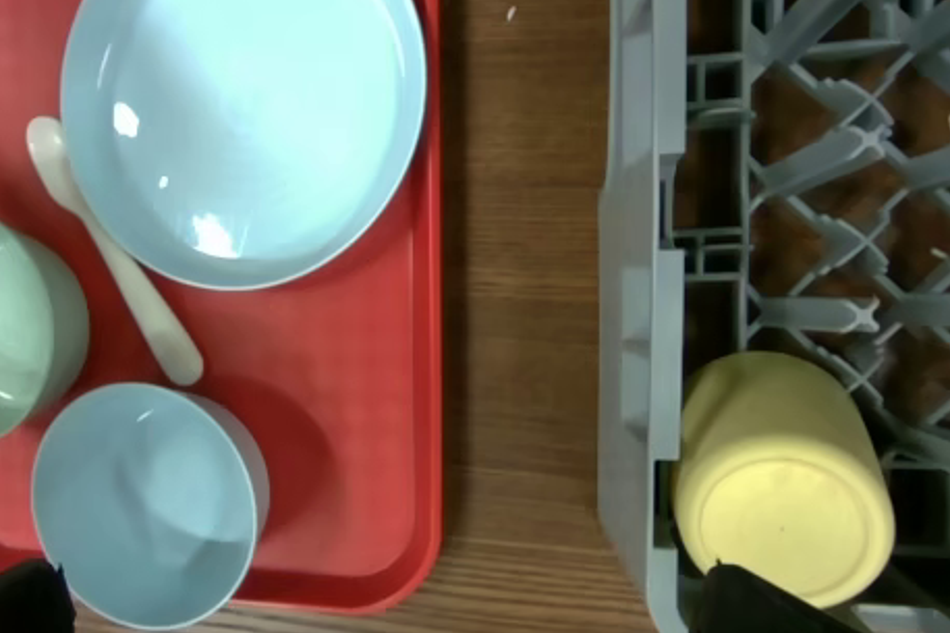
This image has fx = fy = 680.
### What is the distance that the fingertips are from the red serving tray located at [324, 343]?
24.6 centimeters

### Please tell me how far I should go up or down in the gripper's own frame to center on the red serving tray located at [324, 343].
6.6 centimeters down

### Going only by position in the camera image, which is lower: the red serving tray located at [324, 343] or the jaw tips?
the jaw tips

